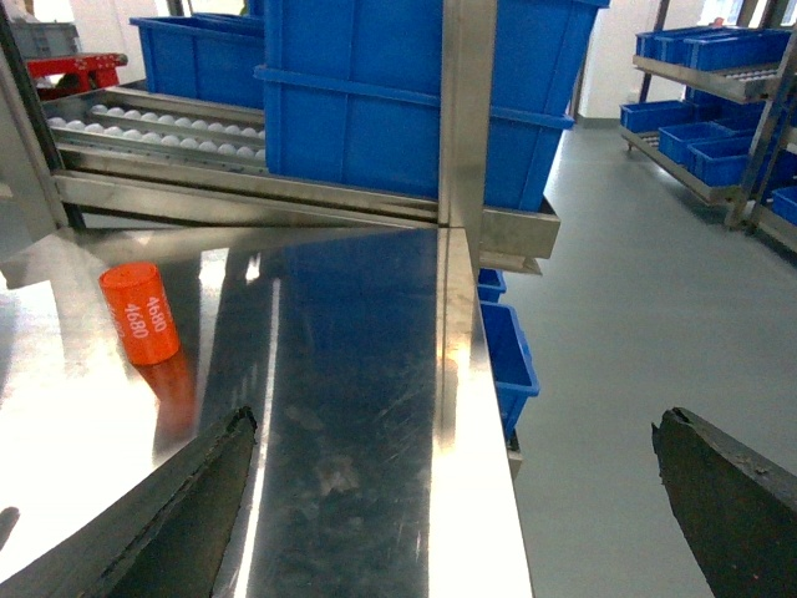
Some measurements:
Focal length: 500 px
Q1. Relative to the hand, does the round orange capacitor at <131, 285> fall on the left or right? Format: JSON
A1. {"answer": "left"}

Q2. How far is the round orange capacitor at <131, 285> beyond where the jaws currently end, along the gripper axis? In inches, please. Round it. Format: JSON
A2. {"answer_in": 11}

